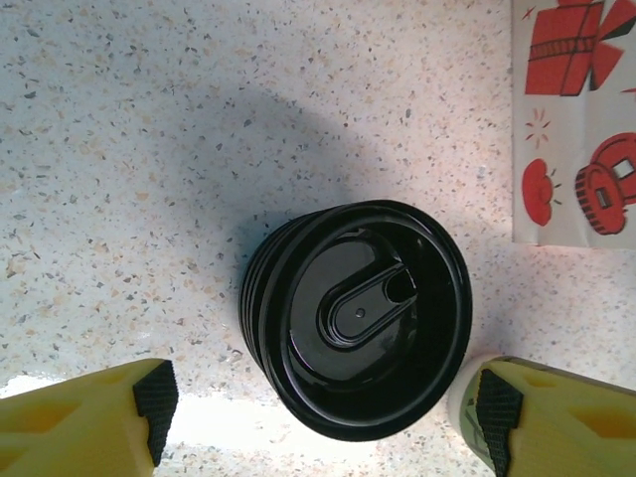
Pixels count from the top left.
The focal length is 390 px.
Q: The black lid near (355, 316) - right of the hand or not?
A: Yep.
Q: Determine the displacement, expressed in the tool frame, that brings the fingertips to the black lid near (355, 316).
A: 13 mm right, 27 mm down, 59 mm forward.
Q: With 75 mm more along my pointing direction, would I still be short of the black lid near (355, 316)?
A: Nope.
